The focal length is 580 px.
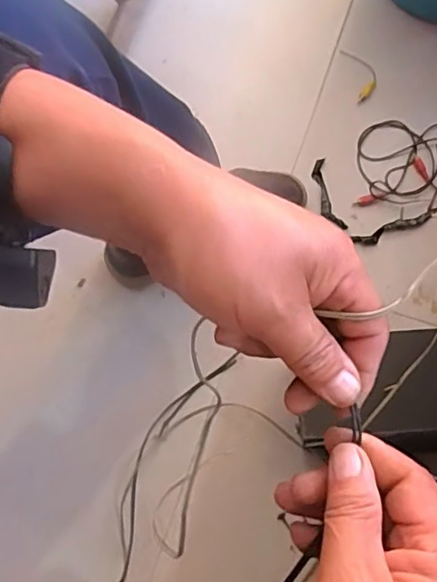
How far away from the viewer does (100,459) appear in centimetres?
74.8

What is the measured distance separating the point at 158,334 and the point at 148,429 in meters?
0.118

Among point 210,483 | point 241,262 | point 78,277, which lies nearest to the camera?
point 241,262

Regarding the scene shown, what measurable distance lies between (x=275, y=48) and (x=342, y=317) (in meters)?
0.688

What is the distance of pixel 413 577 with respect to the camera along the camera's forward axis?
22.8 centimetres

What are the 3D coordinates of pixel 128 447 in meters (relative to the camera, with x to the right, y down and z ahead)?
(-0.105, 0.188, 0.744)

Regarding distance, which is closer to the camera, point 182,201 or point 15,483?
point 182,201

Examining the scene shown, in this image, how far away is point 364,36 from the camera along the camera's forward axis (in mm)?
814

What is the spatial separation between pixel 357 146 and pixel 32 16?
0.519 metres

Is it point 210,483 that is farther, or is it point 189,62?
point 189,62

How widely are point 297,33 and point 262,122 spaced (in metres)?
0.153

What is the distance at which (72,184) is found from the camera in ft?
0.846

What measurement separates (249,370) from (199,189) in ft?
1.744

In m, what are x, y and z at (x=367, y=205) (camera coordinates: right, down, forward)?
(0.203, -0.117, 0.767)

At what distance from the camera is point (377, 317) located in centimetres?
26.5

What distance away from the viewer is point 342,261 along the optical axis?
0.257m

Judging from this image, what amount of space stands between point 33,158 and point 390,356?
0.466 m

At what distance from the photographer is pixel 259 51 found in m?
0.852

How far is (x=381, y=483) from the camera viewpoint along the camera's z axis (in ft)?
0.855

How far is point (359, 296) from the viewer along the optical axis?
26.3 centimetres

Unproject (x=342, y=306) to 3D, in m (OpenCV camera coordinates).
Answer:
(0.058, 0.007, 0.266)

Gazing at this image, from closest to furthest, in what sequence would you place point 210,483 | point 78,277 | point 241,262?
point 241,262, point 210,483, point 78,277

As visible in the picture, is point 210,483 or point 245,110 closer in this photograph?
point 210,483
